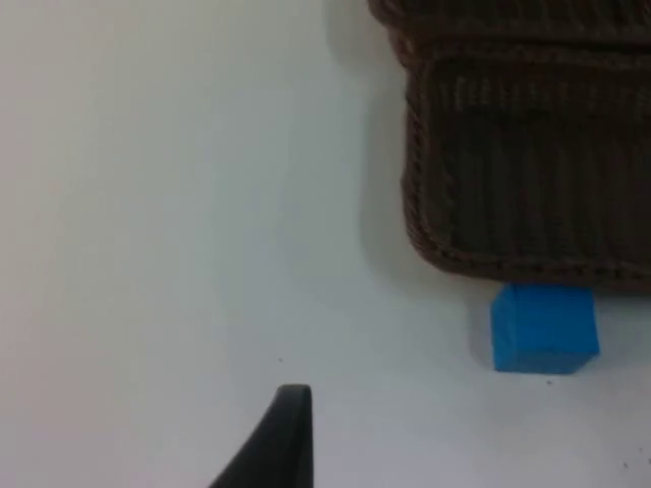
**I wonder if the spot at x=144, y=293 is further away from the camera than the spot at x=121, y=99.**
no

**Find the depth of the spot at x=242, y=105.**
50.4cm

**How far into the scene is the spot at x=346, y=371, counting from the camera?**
40.7cm

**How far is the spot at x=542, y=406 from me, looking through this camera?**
40.3cm

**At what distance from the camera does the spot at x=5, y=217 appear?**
44.6cm

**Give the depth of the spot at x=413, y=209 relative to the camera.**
39.2cm

